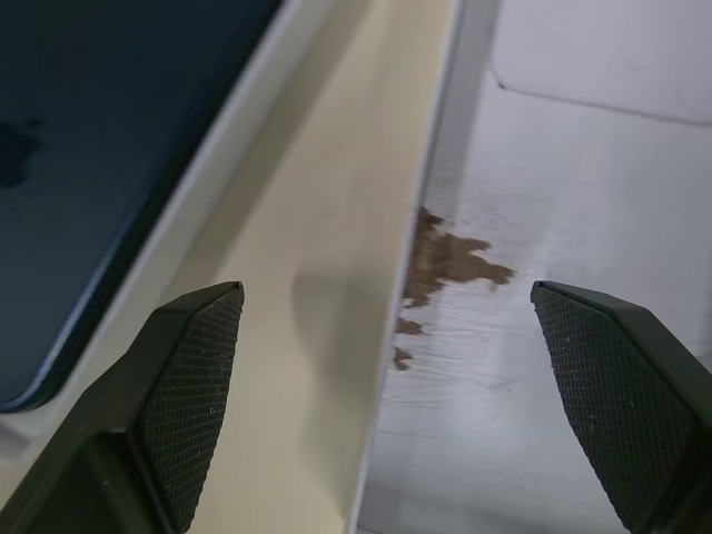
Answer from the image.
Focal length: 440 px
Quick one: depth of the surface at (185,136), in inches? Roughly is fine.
4 inches

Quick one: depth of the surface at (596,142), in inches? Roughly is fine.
5 inches

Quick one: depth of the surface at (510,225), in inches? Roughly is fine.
5 inches

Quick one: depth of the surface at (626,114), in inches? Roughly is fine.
5 inches

